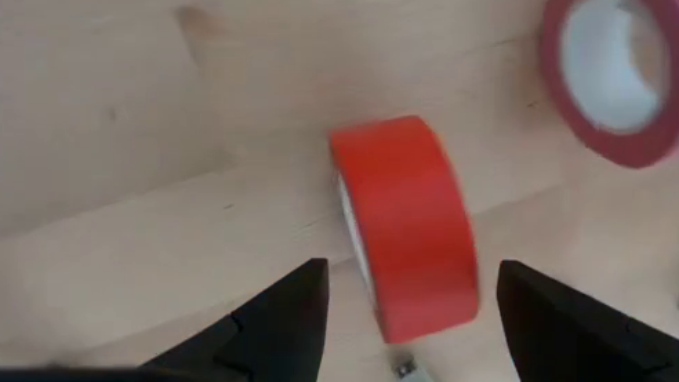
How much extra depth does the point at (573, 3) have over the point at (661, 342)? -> About 0.063 m
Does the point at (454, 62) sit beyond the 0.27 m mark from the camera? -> No
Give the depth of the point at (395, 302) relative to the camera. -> About 0.101 m
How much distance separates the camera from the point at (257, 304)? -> About 0.080 m
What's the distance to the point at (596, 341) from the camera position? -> About 0.063 m
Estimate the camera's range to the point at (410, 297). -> About 0.101 m
